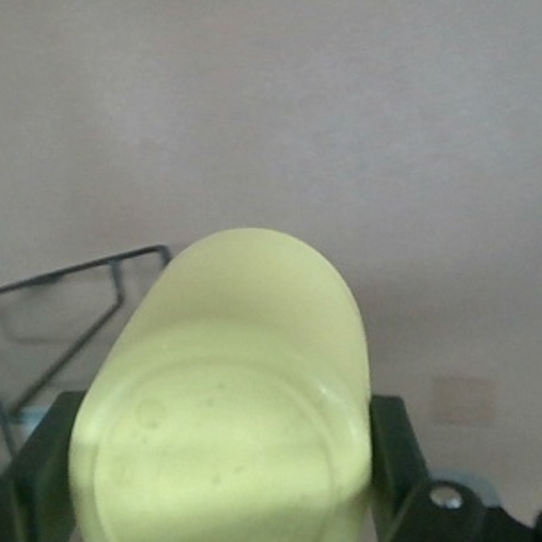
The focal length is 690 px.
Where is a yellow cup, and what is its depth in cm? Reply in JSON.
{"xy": [223, 444], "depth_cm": 13.2}
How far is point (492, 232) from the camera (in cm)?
33.8
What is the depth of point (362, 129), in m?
0.345
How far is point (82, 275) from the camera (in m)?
0.352
